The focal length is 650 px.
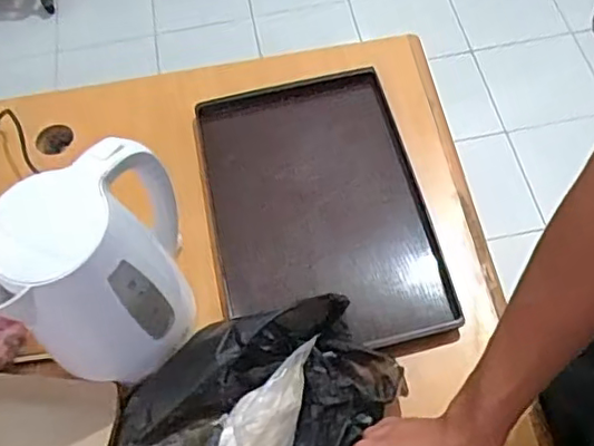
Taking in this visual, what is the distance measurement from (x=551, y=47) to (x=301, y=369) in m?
1.533

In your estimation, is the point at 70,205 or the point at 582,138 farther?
the point at 582,138

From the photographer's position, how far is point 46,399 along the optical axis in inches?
26.11

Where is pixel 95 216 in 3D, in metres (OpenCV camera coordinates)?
(-0.163, -0.005, 0.533)

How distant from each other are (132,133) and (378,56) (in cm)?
33.4

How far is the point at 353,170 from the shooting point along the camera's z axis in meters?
0.794

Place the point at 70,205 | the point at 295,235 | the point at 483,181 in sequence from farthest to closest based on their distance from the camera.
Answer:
the point at 483,181 > the point at 295,235 > the point at 70,205

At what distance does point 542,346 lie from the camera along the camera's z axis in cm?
42.8

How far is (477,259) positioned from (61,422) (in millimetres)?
462

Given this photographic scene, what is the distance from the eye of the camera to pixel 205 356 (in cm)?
60.2

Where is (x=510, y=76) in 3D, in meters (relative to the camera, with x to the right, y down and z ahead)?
(0.587, -0.402, 1.753)

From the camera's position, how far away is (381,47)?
855 millimetres

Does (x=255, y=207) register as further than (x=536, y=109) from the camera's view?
No

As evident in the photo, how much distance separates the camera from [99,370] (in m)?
0.643

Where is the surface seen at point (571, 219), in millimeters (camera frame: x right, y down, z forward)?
(174, -2, 404)

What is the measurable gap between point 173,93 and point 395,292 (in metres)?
0.382

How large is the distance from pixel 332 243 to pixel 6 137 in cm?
44.1

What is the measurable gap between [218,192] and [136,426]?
0.953 ft

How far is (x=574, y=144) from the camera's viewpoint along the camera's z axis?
5.346 ft

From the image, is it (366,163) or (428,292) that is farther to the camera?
(366,163)

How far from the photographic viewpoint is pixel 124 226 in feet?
1.867

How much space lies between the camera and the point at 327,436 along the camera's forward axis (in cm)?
61.3

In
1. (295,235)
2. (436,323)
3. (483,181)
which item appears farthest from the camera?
(483,181)
